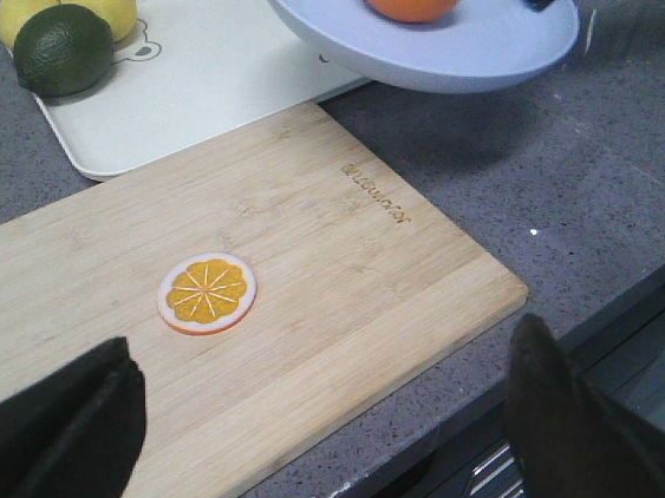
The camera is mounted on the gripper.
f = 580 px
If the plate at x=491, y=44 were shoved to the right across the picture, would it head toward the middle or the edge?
the edge

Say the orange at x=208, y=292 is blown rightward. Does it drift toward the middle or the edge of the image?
the middle

